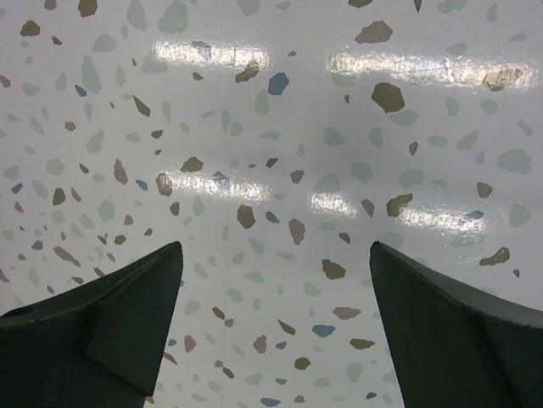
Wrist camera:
Is the spot at pixel 86,76 farther from the camera than the spot at pixel 36,179, or is it the other way around?
=> spot at pixel 36,179
Depth order question: does the spot at pixel 123,278 come after the spot at pixel 18,65 going away from the camera? (yes/no)
=> No.
Quick one: depth of the spot at pixel 14,264 (cm)? Leave out the unit.
=> 33.8
Taking 9 centimetres as the threshold, is the spot at pixel 338,75 beyond it from the camera? (yes/no)
=> Yes.
What depth does the camera see the spot at pixel 174,86 at (cm)? Leave out the unit.
=> 23.7
Using depth, how far is the spot at pixel 86,76 from the spot at pixel 174,86 (cm)? Leave out the unit.
=> 7.5
